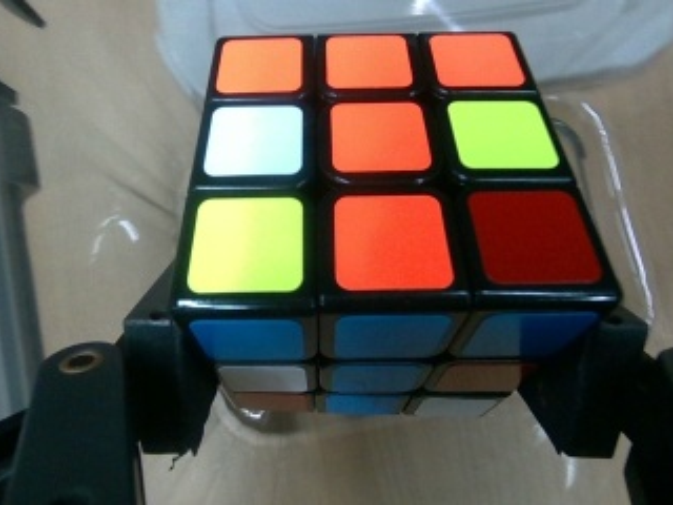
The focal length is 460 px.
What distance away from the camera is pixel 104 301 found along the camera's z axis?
0.625 feet

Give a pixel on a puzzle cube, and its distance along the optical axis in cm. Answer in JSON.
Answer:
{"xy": [390, 211], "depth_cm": 7.3}

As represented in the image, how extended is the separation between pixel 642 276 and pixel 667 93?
0.09m

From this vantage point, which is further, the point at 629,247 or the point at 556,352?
the point at 629,247

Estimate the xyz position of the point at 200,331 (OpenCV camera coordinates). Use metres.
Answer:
(-0.021, 0.012, 0.069)

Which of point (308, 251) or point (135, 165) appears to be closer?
point (308, 251)

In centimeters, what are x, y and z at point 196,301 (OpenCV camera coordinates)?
(-2.0, 0.7, 6.5)

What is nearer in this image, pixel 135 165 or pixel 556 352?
pixel 556 352

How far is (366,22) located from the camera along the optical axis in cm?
21.4

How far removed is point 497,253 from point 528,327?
13 mm

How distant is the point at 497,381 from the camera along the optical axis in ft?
0.29

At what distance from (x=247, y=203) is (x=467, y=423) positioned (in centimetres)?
16.8

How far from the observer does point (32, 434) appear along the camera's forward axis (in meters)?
0.05

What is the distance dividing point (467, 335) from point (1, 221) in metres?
0.20

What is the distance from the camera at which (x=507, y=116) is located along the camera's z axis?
8.3 centimetres

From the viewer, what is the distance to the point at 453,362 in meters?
0.08

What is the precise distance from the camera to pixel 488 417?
0.20 metres

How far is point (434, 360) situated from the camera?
8.0 cm
